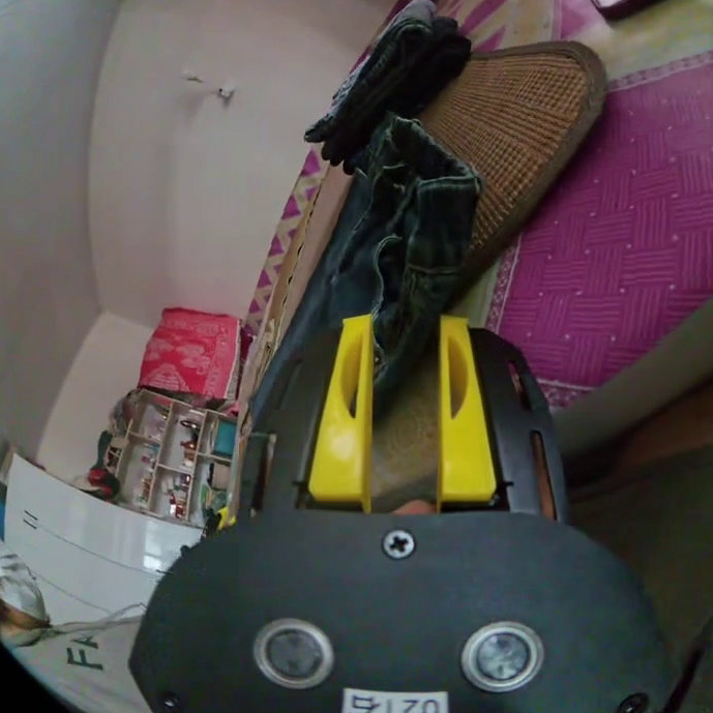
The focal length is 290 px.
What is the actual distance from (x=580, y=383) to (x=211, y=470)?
11.948 feet

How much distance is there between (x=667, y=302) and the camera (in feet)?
0.298

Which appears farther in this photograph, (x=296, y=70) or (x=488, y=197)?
(x=296, y=70)

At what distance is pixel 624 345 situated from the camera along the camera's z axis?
112mm

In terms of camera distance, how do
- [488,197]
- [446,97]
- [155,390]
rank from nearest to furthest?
[488,197] → [446,97] → [155,390]

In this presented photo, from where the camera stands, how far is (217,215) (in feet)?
7.779

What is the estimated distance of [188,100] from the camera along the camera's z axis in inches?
60.01

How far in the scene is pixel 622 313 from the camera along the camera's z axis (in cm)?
11.5

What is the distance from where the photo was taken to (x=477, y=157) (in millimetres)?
235

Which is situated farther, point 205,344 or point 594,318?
point 205,344

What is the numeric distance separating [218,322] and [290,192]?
1810 millimetres

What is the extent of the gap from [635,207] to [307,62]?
7.580 feet

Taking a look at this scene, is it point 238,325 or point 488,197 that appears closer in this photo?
point 488,197

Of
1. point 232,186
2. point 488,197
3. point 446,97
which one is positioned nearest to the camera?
point 488,197

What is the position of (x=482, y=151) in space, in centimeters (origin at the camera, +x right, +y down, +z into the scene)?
(11.9, -20.2, 22.7)

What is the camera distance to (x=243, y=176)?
2.079 m

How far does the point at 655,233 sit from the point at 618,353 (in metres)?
0.075

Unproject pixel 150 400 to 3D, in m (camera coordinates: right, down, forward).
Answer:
(-2.427, 0.570, 3.065)

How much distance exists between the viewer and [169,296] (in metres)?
3.120

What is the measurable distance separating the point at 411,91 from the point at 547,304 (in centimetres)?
46.3

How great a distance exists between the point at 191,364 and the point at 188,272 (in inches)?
38.69

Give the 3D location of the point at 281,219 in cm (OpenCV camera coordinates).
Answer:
(-69.0, -116.4, 239.6)

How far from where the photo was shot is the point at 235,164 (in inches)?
78.23
